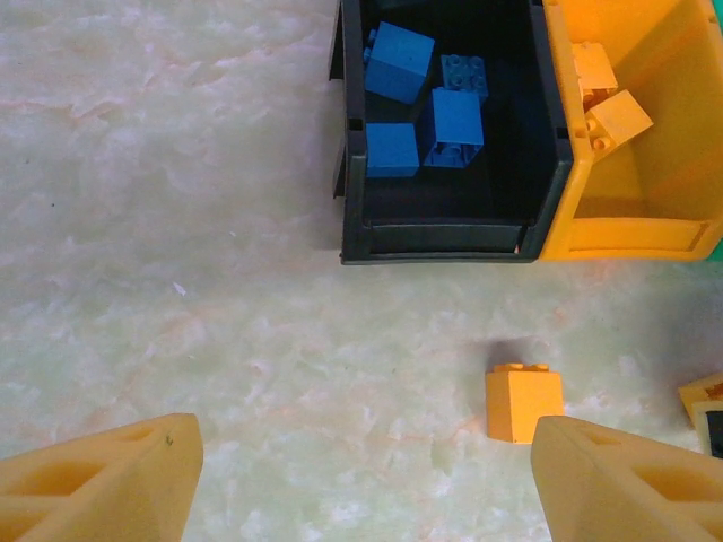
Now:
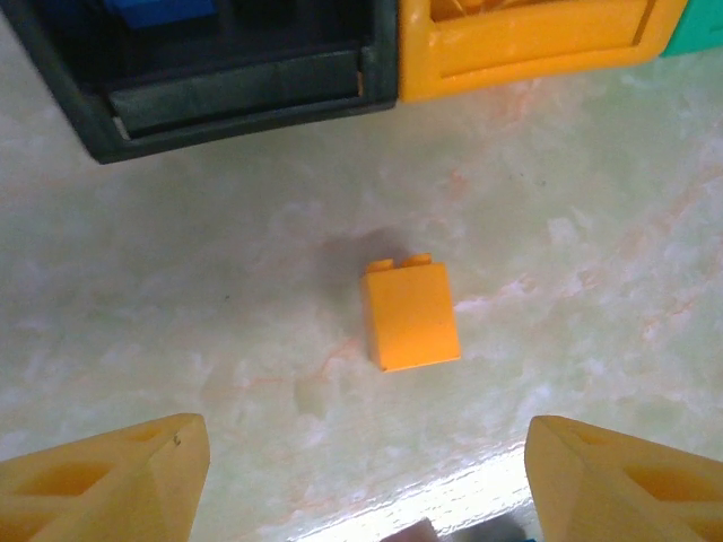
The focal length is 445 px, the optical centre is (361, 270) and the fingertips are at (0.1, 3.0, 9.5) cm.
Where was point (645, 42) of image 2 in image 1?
[697, 250]
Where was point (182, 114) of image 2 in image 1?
[408, 244]
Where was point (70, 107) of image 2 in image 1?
[351, 231]
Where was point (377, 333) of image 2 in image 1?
[511, 415]
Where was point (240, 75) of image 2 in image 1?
[450, 228]
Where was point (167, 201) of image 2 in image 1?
[363, 294]
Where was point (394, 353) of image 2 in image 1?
[520, 431]
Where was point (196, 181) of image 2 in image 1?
[385, 284]
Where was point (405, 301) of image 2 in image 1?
[532, 395]
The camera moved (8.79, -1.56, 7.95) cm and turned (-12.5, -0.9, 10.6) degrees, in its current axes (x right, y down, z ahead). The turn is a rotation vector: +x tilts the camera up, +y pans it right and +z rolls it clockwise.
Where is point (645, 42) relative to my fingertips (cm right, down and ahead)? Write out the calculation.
Match in image 1: (697, 250)
Lens distortion: small
Corrected for the turn = (697, 250) rotated by (12.5, 0.9, -10.6) degrees = (706, 82)
Disparity in x = 706 - 645 = 61 px
Pixels from centre = 706 - 361 = 345 px
Depth = (focal length * move right - pixels from centre * move ahead) / disparity = (445 * 8.79 - 345 * 7.95) / 61 = (3911.55 - 2742.75) / 61 = 1168.8 / 61 = 19.2 cm
Right of the camera: about 12.4 cm
Down from the camera: about -10.0 cm
From the fingertips = (right, down, depth) - fingertips = (12.4, -10.0, 19.2) - (0.1, 3.0, 9.5) = (12.3, -13.0, 9.7) cm
Would closing now pinch that exact spot? no
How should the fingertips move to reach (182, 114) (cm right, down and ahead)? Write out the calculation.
Match in image 1: (408, 244)
Lens distortion: small
Corrected for the turn = (408, 244) rotated by (12.5, 0.9, -10.6) degrees = (402, 135)
Disparity in x = 402 - 182 = 220 px
Pixels from centre = 402 - 361 = 41 px
Depth = (focal length * move right - pixels from centre * move ahead) / disparity = (445 * 8.79 - 41 * 7.95) / 220 = (3911.55 - 325.95) / 220 = 3585.6 / 220 = 16.3 cm
Right of the camera = (x - centre x) * depth / focal length = (182 - 361) * 16.3 / 445 = -6.6 cm
Down from the camera = (y - centre y) * depth / focal length = (114 - 270) * 16.3 / 445 = -5.7 cm
From the fingertips = (right, down, depth) - fingertips = (-6.6, -5.7, 16.3) - (0.1, 3.0, 9.5) = (-6.7, -8.7, 6.8) cm
Would closing now pinch that exact spot? no
